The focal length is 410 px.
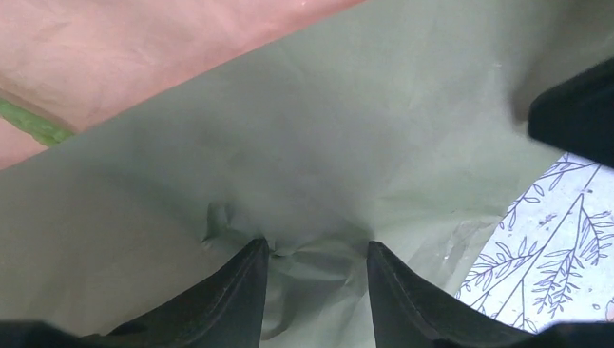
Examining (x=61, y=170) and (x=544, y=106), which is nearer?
(x=544, y=106)

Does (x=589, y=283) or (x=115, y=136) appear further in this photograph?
(x=589, y=283)

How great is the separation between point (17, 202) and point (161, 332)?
0.100 meters

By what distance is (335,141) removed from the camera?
13.4cm

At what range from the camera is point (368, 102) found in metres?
0.130

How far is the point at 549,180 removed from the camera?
0.467 feet

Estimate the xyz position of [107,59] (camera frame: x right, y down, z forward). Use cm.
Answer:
(-6.2, -3.5, 13.1)

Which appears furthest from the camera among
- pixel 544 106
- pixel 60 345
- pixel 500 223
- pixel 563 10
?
pixel 500 223

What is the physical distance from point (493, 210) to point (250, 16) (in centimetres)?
10.6

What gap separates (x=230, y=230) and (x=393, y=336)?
73 millimetres

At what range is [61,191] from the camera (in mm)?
138

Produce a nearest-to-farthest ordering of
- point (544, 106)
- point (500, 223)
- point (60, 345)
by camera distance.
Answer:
point (60, 345), point (544, 106), point (500, 223)

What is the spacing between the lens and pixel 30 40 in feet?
0.425

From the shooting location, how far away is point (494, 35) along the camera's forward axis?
125mm

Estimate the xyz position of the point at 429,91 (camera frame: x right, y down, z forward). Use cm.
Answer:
(3.9, -2.6, 12.9)

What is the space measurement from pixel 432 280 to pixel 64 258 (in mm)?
135

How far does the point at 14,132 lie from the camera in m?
0.136

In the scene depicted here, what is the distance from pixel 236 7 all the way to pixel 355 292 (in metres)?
0.106

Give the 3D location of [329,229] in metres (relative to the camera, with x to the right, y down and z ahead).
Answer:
(0.008, 0.020, 0.144)

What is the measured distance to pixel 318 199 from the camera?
0.459 ft

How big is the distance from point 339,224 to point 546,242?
0.081m

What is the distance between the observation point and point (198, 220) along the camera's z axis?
142 mm

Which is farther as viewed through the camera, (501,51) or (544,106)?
(501,51)
